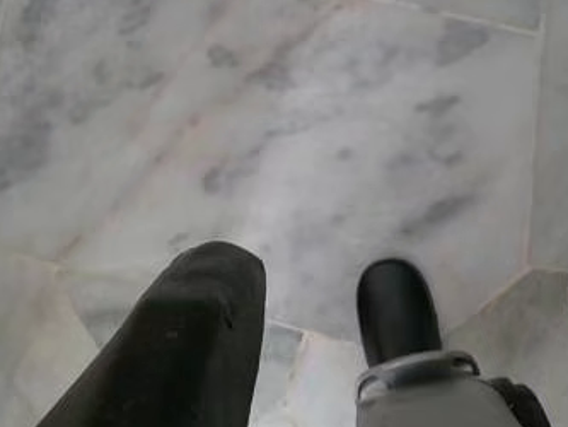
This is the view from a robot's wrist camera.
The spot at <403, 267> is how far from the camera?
630 mm.
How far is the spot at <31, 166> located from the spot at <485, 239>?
442 mm.
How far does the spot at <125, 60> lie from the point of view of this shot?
684 mm.
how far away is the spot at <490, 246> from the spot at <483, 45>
185 mm.
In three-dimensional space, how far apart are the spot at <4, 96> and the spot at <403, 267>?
420 mm.
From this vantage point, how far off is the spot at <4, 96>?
710 mm.
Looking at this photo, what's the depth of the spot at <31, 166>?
706 mm.
